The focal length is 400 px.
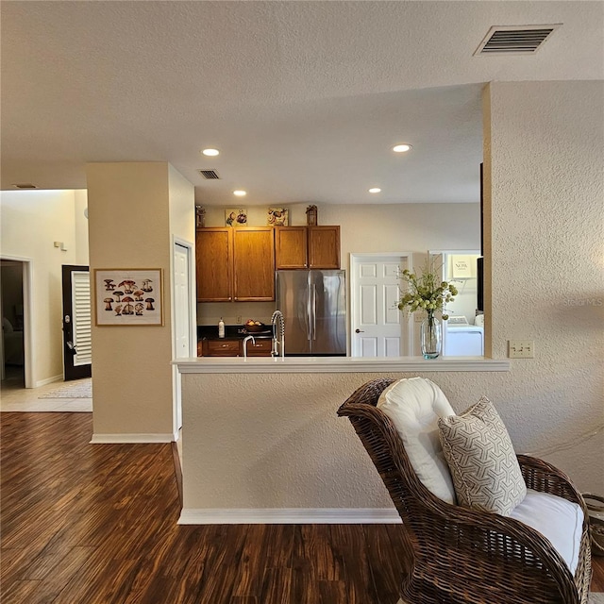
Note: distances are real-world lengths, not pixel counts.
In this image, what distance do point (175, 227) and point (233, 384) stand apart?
2.06 meters

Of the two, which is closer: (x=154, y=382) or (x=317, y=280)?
(x=154, y=382)

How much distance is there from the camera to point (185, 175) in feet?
13.2

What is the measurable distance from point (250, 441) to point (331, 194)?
3476 millimetres

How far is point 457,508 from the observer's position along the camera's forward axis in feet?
4.83

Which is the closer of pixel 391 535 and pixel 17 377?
pixel 391 535

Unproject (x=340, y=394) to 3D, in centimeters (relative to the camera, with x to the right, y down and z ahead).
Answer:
(22, 54, 234)

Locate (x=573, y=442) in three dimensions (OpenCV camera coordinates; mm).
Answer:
(1586, 819, 2334)

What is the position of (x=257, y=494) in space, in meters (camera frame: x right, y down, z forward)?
(-0.26, 1.13, 2.35)

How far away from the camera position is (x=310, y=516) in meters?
2.33

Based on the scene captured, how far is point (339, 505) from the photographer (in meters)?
2.33

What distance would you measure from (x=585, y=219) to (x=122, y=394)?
379 centimetres

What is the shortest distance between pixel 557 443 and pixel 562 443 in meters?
0.03

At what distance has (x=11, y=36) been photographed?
1869mm

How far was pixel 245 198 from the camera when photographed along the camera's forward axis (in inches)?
201

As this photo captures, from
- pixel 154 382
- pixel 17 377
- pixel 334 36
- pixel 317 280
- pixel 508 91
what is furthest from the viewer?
pixel 17 377

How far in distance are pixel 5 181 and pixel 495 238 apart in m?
4.60

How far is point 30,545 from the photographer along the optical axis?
216cm

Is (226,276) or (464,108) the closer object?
(464,108)

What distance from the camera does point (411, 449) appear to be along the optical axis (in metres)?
1.58

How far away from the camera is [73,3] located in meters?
1.68

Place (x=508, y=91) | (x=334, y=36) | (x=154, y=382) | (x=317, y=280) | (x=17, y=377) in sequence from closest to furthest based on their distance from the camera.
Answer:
(x=334, y=36), (x=508, y=91), (x=154, y=382), (x=317, y=280), (x=17, y=377)

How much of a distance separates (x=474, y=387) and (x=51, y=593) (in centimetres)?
236
